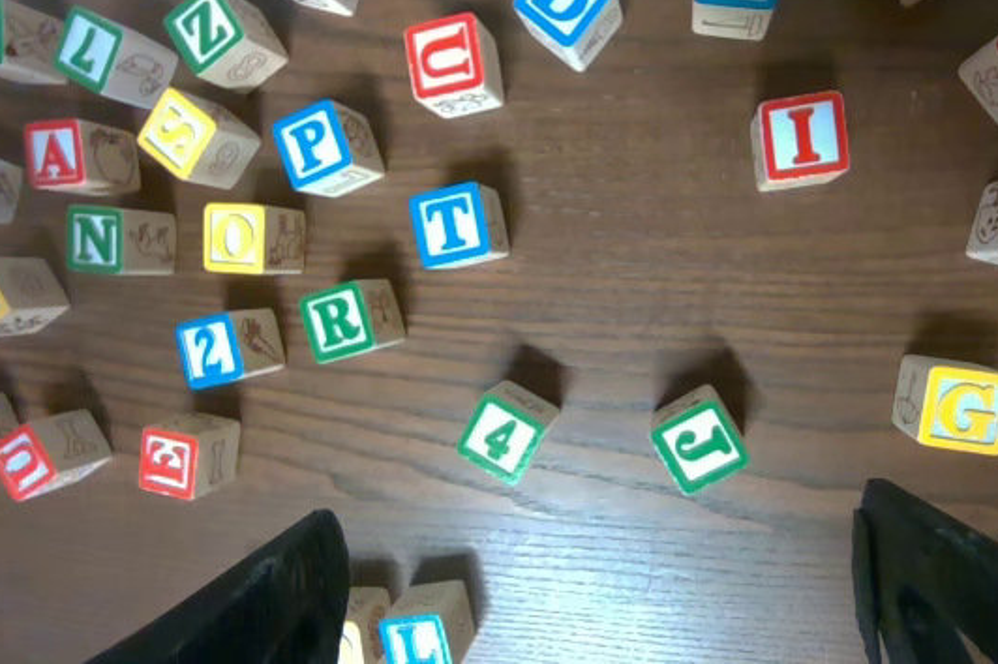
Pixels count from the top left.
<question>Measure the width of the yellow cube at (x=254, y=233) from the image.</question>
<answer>1.1 inches</answer>
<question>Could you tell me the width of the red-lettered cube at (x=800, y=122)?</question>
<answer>1.3 inches</answer>
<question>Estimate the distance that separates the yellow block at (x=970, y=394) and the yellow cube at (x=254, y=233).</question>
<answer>11.6 inches</answer>
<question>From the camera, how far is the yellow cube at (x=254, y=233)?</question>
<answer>10.3 inches</answer>
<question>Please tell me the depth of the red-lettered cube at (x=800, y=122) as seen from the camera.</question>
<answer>8.8 inches</answer>
